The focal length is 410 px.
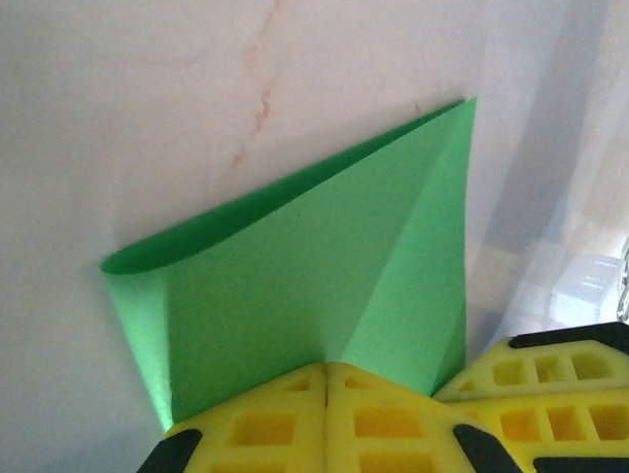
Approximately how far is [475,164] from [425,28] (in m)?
0.046

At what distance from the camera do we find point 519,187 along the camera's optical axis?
14.7 cm

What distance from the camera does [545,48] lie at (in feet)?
0.436

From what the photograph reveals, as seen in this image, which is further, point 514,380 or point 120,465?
point 514,380

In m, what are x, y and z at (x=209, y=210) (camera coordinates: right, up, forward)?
(-0.017, 0.004, 0.064)

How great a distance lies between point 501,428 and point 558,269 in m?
0.123

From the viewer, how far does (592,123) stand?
18.9cm

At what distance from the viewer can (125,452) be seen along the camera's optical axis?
0.212 feet

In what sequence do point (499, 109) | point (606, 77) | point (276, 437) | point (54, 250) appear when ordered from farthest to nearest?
point (606, 77) > point (499, 109) > point (276, 437) > point (54, 250)

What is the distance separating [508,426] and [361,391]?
75mm

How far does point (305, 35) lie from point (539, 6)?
0.321ft

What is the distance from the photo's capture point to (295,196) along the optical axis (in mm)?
75

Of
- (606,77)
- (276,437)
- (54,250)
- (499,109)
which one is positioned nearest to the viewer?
(54,250)

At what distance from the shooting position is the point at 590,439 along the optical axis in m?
0.108

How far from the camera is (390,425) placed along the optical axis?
7.2 cm

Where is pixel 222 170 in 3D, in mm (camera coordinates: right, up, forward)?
(-14, 10, 64)

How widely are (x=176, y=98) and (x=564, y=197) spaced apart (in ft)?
0.625

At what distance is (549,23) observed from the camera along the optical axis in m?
0.130

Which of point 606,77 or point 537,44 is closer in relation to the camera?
point 537,44

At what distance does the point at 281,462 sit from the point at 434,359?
0.087 metres

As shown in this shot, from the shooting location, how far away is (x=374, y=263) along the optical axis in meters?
0.097

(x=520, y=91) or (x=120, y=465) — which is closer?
(x=120, y=465)

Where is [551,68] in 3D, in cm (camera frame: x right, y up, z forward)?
(8.4, 5.9, 14.0)
